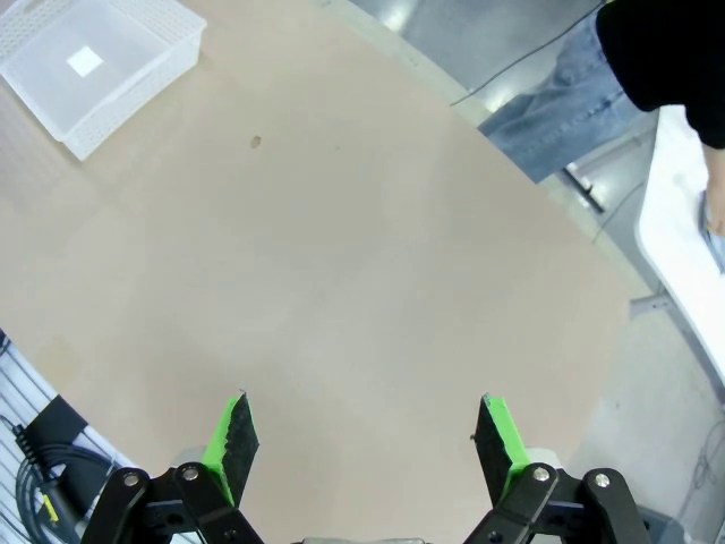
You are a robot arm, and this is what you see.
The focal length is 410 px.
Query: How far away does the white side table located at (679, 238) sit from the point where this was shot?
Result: About 72.9 centimetres.
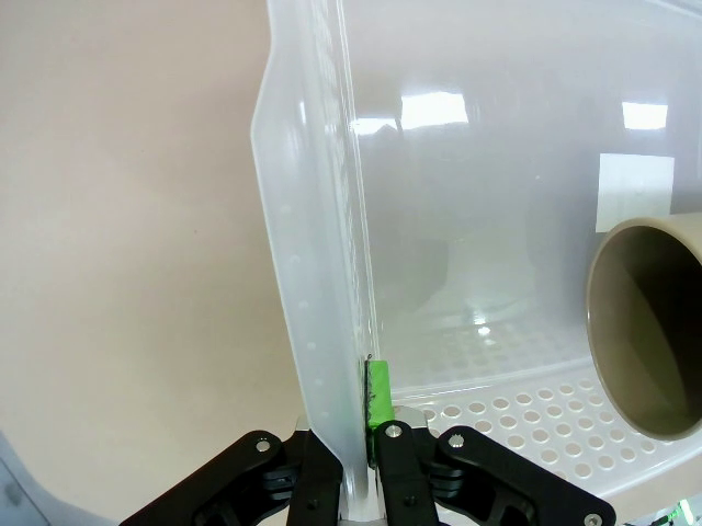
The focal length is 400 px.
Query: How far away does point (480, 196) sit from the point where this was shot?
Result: About 18.5 centimetres.
